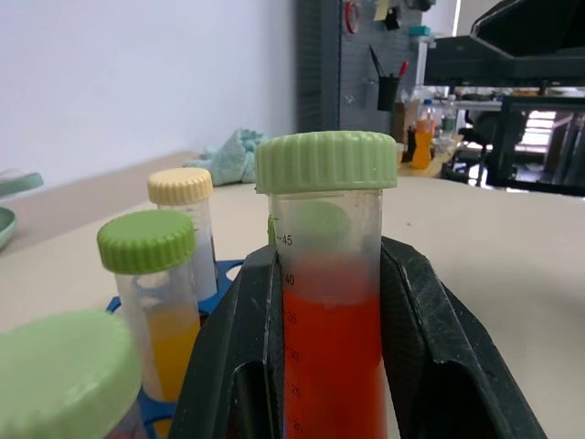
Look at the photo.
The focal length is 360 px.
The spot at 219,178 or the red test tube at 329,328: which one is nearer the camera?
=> the red test tube at 329,328
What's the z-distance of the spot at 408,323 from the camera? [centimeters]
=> 6.6 centimeters
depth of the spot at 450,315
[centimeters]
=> 6.4 centimeters
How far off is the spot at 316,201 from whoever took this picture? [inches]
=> 3.0 inches
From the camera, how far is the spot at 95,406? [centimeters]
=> 7.2 centimeters
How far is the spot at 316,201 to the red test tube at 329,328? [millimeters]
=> 29 millimeters
